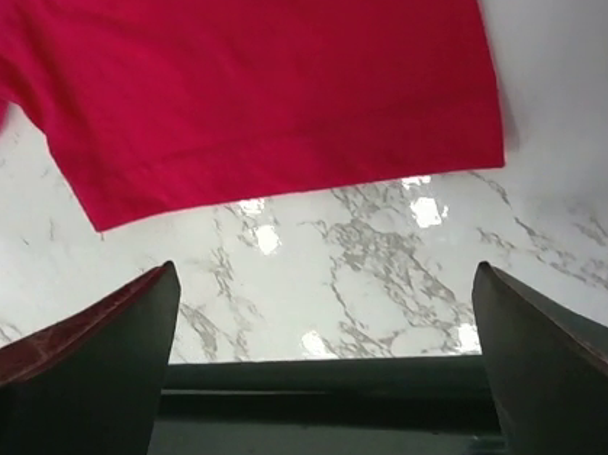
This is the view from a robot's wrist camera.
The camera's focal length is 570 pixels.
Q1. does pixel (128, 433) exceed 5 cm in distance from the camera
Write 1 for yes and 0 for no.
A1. 1

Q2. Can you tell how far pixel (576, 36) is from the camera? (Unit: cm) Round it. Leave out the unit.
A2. 13

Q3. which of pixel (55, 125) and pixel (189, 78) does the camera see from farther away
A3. pixel (55, 125)

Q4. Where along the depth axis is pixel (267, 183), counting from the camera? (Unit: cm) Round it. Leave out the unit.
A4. 20

